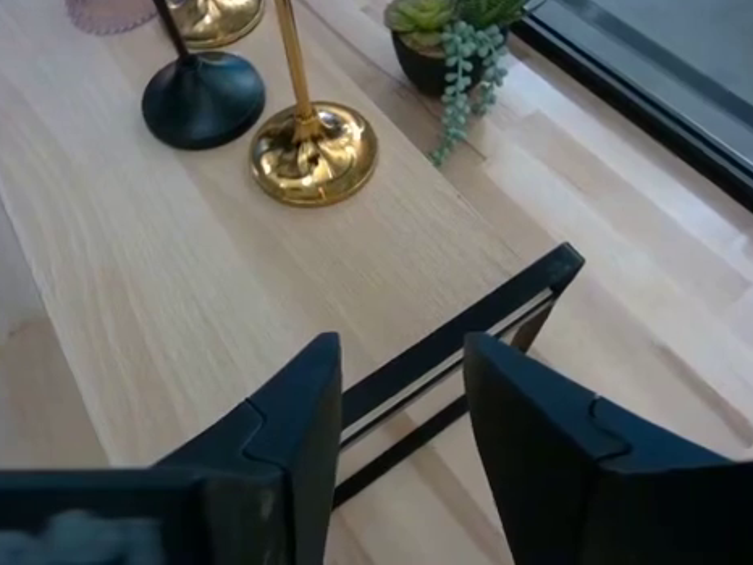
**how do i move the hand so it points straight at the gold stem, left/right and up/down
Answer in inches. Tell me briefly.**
Roughly 1.5 in to the left and 1.6 in up.

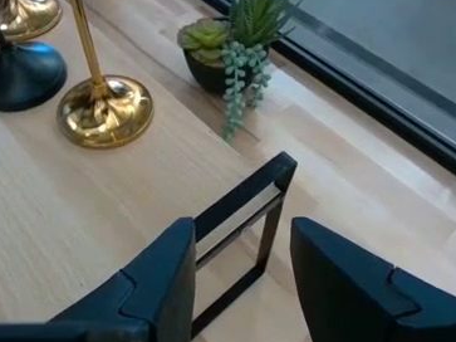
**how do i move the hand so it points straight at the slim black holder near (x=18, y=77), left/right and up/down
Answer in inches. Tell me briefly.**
Roughly 5.9 in to the left and 0.6 in up.

